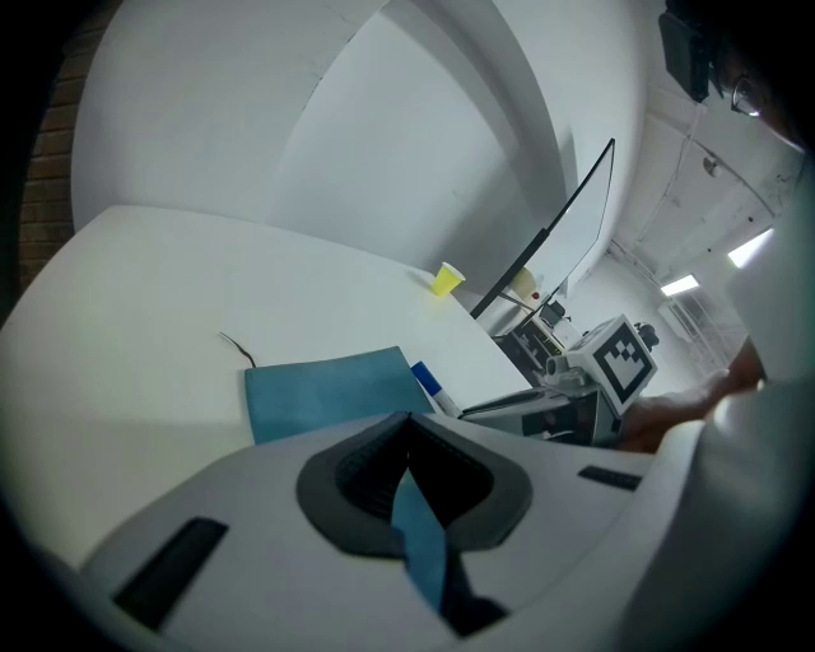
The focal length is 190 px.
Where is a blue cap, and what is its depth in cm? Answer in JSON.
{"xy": [423, 375], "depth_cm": 20.5}
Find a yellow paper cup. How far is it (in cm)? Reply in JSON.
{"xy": [448, 276], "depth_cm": 48.8}
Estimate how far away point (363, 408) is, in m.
0.16
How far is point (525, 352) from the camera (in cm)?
82.3
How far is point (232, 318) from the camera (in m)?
0.15
